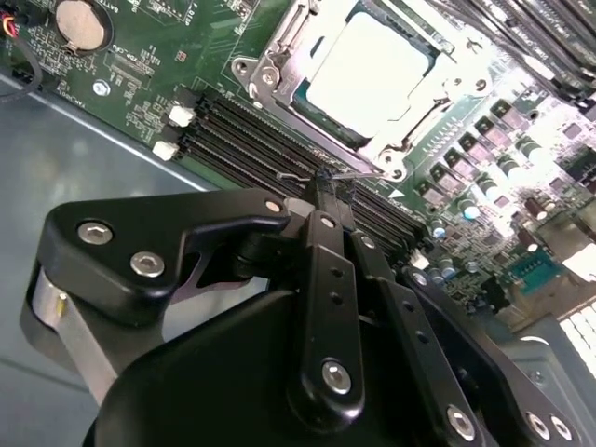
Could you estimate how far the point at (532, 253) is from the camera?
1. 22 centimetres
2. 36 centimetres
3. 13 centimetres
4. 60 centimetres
1
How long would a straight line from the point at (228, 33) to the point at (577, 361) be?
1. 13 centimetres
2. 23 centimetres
2
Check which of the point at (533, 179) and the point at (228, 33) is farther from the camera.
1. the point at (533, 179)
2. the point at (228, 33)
1
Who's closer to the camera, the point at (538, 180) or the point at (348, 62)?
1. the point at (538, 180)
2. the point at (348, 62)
2
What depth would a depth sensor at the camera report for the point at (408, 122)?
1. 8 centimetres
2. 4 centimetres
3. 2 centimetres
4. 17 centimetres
4
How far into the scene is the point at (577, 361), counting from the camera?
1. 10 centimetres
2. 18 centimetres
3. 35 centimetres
2
